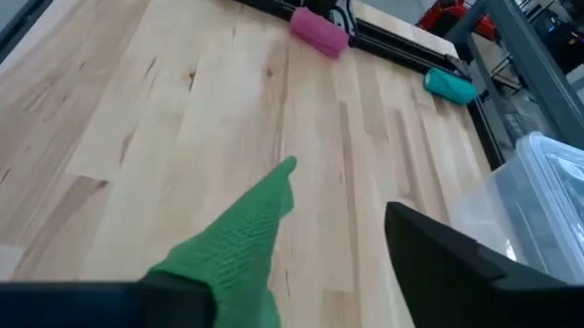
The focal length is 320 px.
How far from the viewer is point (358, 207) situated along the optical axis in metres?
0.42

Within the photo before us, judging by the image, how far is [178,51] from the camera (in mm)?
447

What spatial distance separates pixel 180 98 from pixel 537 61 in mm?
1559

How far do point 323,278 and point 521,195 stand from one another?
0.832 feet

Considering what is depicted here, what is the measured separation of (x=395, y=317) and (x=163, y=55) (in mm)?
437

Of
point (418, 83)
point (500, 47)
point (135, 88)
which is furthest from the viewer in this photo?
point (500, 47)

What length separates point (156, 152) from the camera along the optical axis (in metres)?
0.35

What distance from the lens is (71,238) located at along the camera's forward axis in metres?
0.28

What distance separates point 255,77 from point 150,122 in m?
0.17

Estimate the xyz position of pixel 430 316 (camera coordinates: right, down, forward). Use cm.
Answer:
(3.4, 3.7, 7.7)

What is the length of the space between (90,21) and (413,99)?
0.53 m

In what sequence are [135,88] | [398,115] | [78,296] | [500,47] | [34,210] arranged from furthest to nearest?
[500,47] > [398,115] > [135,88] > [34,210] > [78,296]

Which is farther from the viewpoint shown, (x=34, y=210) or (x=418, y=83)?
(x=418, y=83)

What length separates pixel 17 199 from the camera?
28.2 centimetres

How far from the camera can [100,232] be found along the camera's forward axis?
0.963 feet

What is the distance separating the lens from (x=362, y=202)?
42.8cm

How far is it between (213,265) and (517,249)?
1.397 feet

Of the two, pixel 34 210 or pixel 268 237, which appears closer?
pixel 268 237

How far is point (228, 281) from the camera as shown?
61 millimetres

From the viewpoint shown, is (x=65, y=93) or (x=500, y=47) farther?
(x=500, y=47)

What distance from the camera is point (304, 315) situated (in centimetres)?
32.2

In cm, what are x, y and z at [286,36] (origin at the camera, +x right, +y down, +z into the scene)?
(-0.9, -22.2, 56.1)

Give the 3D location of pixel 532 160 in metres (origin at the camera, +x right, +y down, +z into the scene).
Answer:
(0.276, -0.004, 0.359)
